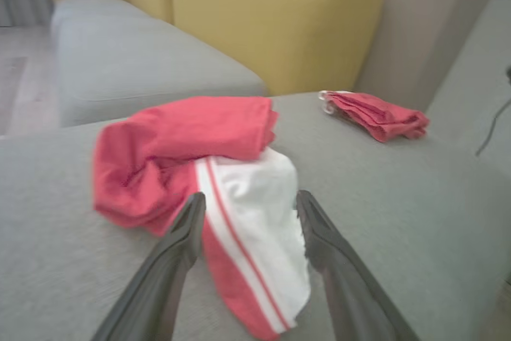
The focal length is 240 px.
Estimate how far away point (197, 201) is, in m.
0.097
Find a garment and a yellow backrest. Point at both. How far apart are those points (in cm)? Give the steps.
Garment: pixel (389, 121), depth ~ 40.2 cm
Yellow backrest: pixel (295, 36), depth ~ 66.5 cm
Gap in the image plane ~ 32.8 cm
Depth gap = 66.5 - 40.2 = 26.3 cm
Total distance = sqrt(gap in the image plane**2 + depth gap**2) = sqrt(32.8**2 + 26.3**2) = 42.0 cm
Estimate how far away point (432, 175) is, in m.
0.356
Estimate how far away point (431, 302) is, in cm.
21.0
